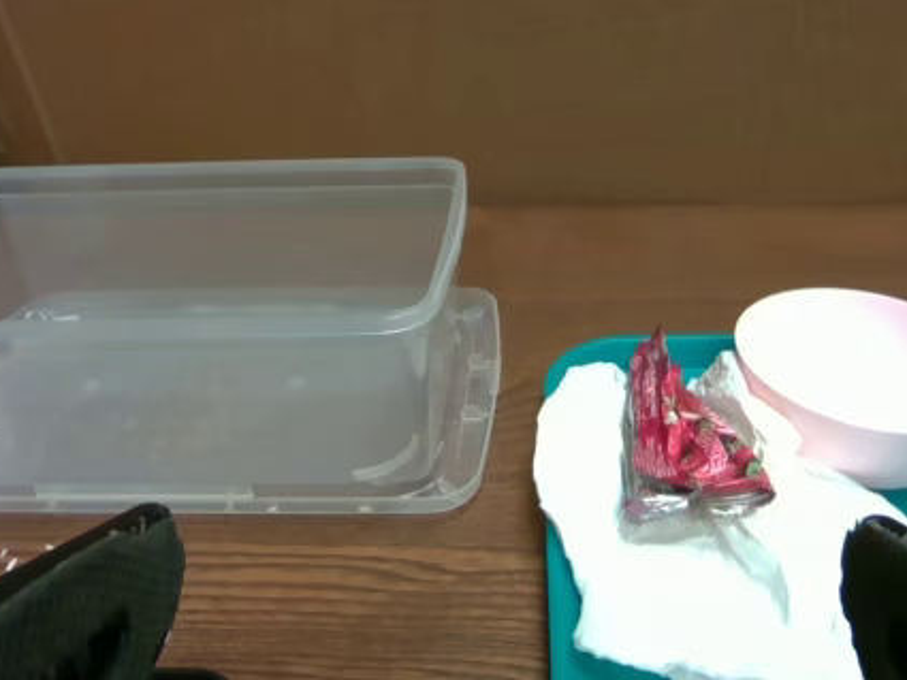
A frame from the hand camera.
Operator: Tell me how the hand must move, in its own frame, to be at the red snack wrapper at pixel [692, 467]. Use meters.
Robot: right: 0.076 m; down: 0.125 m; forward: 0.166 m
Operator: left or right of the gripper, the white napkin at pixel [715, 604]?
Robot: right
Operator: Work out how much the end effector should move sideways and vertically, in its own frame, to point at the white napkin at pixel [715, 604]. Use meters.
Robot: right: 0.074 m; down: 0.141 m
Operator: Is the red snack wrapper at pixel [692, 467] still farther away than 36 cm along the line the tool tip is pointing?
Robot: no
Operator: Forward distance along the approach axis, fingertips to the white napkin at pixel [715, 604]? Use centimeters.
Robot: roughly 10.9 cm
